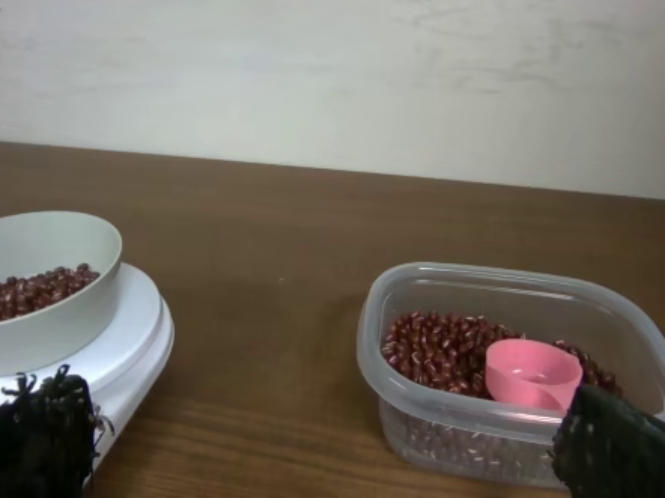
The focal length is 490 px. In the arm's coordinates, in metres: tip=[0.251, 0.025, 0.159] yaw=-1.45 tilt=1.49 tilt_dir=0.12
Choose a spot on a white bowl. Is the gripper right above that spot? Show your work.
White bowl: pixel (18, 244)
Spot straight below the gripper: below the picture
Offset right in the picture ≈ -0.215 m
Offset up in the picture ≈ 0.215 m
Picture right, in the arm's axes = (cos(yaw), sin(yaw)) = (cos(-1.45), sin(-1.45)) = (0.121, -0.993)
Picture up, in the arm's axes = (-sin(yaw), cos(yaw)) = (0.993, 0.121)
Move = offset right × picture right + offset up × picture up = -0.215 × (0.121, -0.993) + 0.215 × (0.993, 0.121) = (0.187, 0.240) m
Target = tip + move = (0.251, 0.025) + (0.187, 0.240) = (0.438, 0.265) m
Length of the move = √(0.187² + 0.240²) = 0.304 m
Lined up (within 0.02 m)? 0.304 ≥ 0.02, so no
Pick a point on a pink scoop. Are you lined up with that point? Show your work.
Pink scoop: pixel (534, 372)
Spot straight below the gripper: below the picture
Offset right in the picture ≈ 0.108 m
Offset up in the picture ≈ 0.123 m
Picture right, in the arm's axes = (cos(yaw), sin(yaw)) = (cos(-1.45), sin(-1.45)) = (0.121, -0.993)
Picture up, in the arm's axes = (-sin(yaw), cos(yaw)) = (0.993, 0.121)
Move = offset right × picture right + offset up × picture up = 0.108 × (0.121, -0.993) + 0.123 × (0.993, 0.121) = (0.135, -0.092) m
Target = tip + move = (0.251, 0.025) + (0.135, -0.092) = (0.386, -0.067) m
Length of the move = √(0.135² + (-0.092)²) = 0.163 m
Lined up (within 0.02 m)? 0.163 ≥ 0.02, so no
